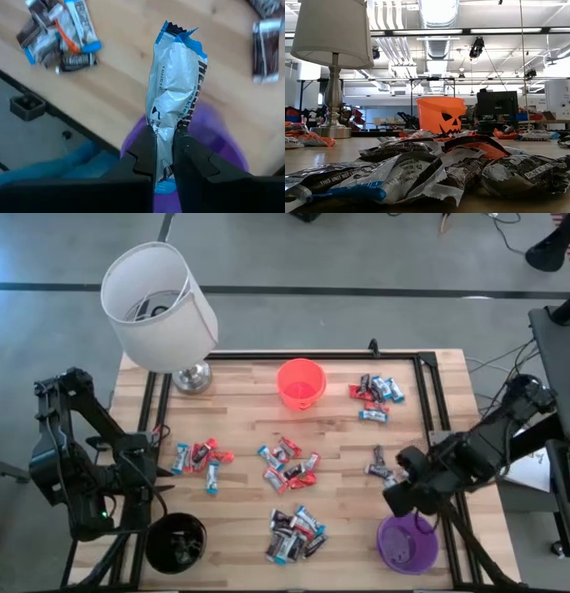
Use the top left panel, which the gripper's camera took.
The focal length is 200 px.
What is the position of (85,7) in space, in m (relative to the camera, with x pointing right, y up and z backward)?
(-0.088, 0.156, -0.318)

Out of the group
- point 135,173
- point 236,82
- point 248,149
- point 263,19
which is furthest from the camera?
point 248,149

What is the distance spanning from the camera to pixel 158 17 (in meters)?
0.291

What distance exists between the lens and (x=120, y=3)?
0.304 meters

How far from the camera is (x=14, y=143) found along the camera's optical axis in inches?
72.73

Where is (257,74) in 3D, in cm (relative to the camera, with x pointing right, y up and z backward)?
(15.3, 4.3, -26.3)

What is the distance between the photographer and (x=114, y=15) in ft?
1.027

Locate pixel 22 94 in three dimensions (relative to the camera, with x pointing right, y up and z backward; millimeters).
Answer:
(-254, 26, -438)

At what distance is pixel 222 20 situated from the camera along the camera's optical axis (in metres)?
0.263

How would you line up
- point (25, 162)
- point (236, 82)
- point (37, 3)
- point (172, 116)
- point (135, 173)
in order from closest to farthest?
point (135, 173) → point (172, 116) → point (236, 82) → point (37, 3) → point (25, 162)

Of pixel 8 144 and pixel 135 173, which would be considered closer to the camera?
pixel 135 173

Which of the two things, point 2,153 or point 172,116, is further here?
point 2,153

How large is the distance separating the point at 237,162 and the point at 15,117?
1.906 m

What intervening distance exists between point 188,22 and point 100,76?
0.560 feet

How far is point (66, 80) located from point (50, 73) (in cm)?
3.8

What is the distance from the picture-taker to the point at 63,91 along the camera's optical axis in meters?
0.396

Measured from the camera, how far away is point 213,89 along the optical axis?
29.6cm

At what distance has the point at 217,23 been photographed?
0.875 ft

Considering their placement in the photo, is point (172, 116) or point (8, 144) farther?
point (8, 144)

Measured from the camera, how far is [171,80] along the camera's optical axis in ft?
0.320

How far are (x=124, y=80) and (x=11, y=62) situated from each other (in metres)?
0.252

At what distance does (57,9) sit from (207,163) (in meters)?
0.347

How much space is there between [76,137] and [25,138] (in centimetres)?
55.9
